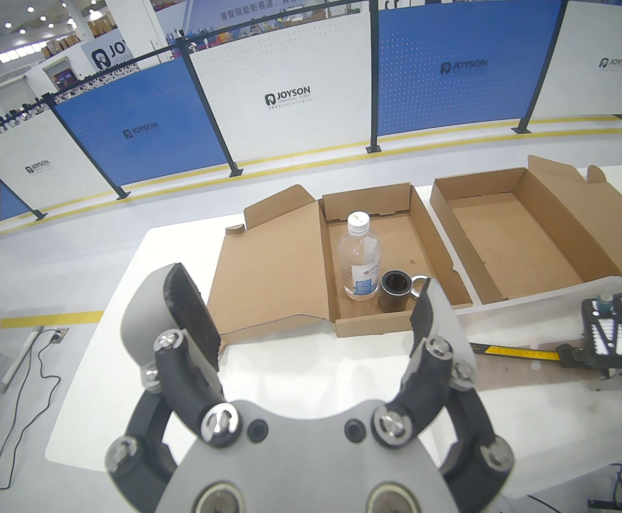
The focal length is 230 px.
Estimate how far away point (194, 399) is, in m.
0.069
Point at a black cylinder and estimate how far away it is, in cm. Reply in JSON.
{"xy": [395, 290], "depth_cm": 38.3}
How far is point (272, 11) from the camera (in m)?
1.620
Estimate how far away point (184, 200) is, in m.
2.392
